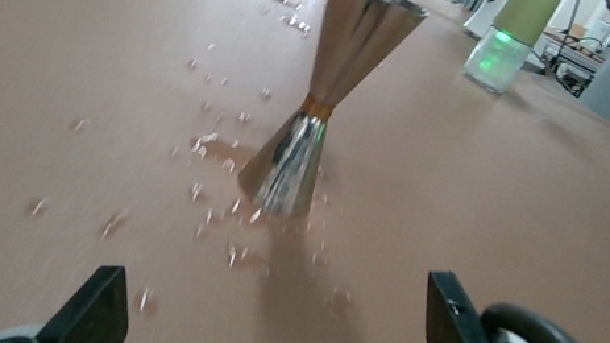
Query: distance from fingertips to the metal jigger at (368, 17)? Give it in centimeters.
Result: The gap between the jaw tips and the metal jigger at (368, 17) is about 11.4 cm.
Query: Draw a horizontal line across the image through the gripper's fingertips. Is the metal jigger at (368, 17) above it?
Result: Yes.
